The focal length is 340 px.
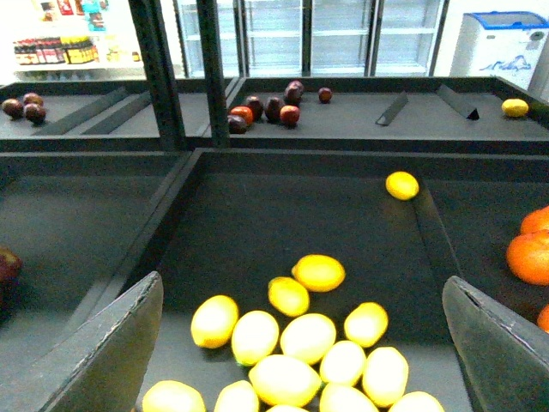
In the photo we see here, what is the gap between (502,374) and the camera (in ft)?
0.254

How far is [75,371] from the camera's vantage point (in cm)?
6.3

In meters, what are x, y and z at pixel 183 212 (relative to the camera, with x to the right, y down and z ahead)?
(-0.219, 0.005, 0.816)

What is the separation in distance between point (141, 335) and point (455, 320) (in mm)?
84

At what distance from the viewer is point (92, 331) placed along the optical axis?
0.239 feet

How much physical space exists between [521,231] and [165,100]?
2.884 feet

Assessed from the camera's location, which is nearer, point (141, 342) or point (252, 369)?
point (141, 342)

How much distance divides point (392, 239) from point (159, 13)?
75.4 cm

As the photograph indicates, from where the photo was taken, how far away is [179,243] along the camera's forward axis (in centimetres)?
73.8

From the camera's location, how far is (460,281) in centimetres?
9.4

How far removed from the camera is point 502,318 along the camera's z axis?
7.9cm

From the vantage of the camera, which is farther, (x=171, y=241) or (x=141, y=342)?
(x=171, y=241)

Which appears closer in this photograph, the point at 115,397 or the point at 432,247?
the point at 115,397

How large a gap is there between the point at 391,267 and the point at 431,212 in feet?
0.582

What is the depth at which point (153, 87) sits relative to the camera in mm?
877

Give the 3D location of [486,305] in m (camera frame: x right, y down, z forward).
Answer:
(0.052, 0.023, 0.084)

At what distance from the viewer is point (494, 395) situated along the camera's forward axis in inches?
3.16
